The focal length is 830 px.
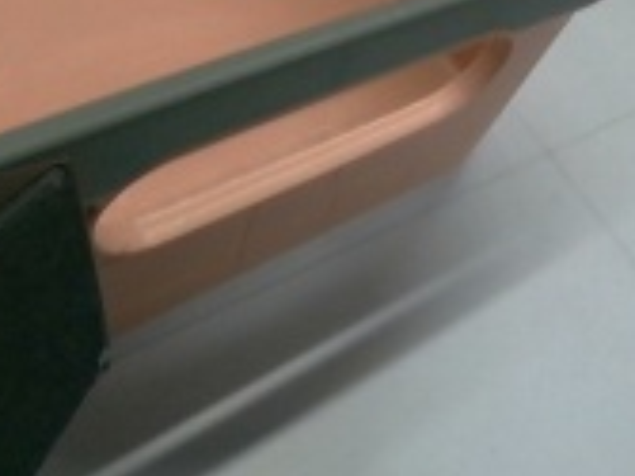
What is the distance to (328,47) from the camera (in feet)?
0.402

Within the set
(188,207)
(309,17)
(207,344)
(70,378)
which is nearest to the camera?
(70,378)

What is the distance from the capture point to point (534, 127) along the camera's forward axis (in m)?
0.244

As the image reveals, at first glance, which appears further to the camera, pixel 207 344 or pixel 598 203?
pixel 598 203

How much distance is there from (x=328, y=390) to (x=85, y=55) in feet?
0.355

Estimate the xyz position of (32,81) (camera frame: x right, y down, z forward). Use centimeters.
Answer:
(-6.9, -3.8, 21.8)

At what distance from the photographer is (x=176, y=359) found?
188mm

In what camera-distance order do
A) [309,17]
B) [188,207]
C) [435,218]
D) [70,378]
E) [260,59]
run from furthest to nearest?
[309,17] → [435,218] → [188,207] → [260,59] → [70,378]

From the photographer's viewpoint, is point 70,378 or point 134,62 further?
point 134,62

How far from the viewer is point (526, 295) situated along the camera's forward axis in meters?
0.212

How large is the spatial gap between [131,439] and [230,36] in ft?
0.380

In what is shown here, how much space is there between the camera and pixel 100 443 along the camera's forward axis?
6.93 inches

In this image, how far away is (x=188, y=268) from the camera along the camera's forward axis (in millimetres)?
173

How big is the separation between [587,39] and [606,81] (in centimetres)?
1.8

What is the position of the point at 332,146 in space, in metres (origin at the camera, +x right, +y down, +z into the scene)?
(0.003, -0.017, 0.160)

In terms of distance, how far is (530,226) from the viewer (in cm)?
22.5

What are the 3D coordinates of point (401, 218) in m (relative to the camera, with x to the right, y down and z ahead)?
(0.023, -0.005, 0.218)

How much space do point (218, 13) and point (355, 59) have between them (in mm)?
124

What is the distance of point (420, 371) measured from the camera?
0.196 metres

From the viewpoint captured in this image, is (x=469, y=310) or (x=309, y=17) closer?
(x=469, y=310)

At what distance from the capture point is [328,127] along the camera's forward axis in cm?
22.5

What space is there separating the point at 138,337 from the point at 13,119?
0.209 feet

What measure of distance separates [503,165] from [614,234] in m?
0.037
